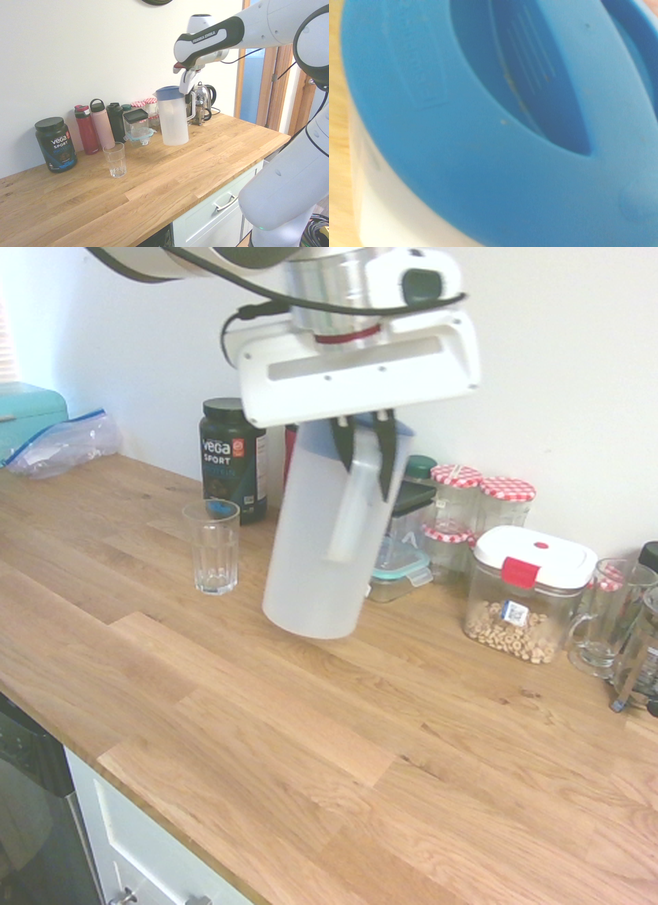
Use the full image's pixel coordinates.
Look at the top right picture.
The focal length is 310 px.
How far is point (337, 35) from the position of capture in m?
0.413

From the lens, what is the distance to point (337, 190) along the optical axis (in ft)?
1.221

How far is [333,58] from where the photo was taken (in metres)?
0.405

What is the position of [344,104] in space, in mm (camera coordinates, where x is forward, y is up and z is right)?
(396, 21, -189)

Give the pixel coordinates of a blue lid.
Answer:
(484, 128)

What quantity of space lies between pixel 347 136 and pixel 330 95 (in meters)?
0.057

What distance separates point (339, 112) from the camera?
1.289 feet

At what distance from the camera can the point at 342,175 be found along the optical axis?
0.377m

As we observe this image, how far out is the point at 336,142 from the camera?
15.13 inches

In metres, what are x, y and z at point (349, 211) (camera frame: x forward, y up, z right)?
(0.369, -0.107, -0.170)

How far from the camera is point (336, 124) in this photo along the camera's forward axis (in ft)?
1.276

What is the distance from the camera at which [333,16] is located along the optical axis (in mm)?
415
